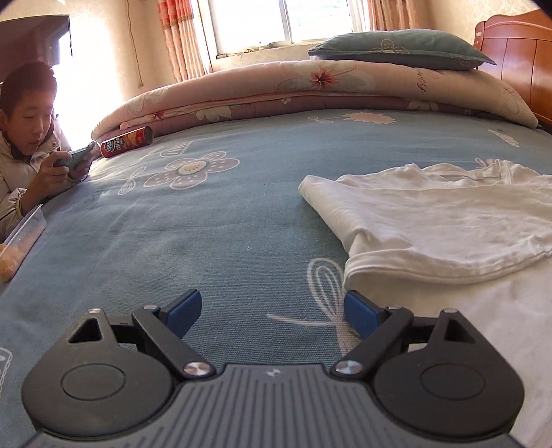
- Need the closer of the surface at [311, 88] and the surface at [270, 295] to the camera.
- The surface at [270, 295].
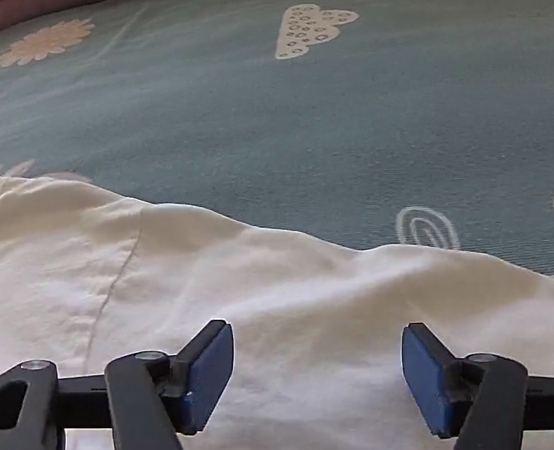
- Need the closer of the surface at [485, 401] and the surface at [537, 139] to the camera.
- The surface at [485, 401].
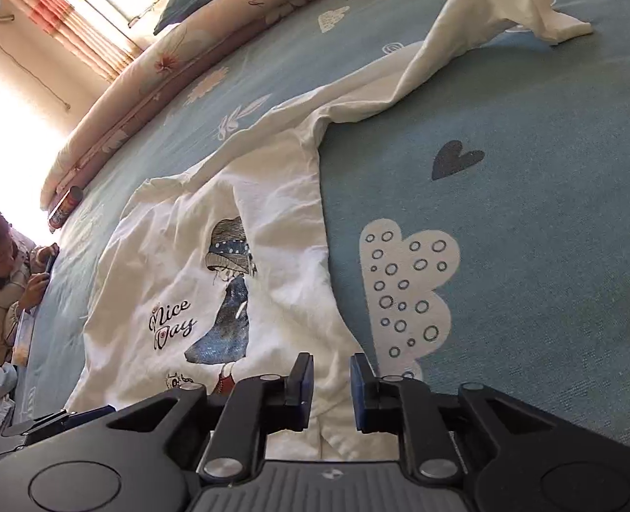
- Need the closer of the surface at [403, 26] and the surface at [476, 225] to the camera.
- The surface at [476, 225].
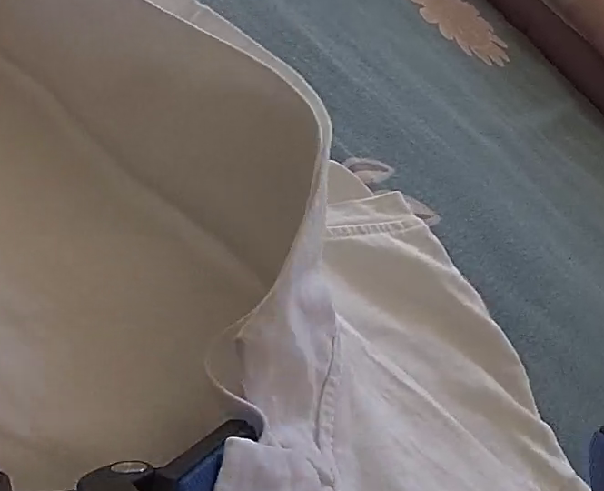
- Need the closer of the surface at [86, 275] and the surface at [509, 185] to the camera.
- The surface at [86, 275].
